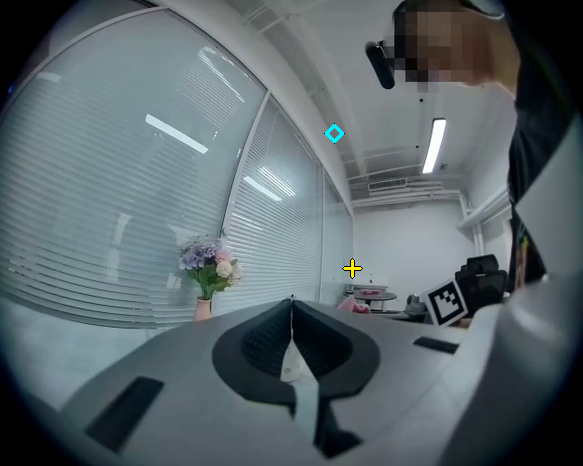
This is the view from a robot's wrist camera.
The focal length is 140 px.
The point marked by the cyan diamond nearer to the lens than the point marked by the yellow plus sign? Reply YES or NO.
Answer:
YES
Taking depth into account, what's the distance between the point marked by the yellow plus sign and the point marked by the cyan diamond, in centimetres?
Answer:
approx. 291 cm
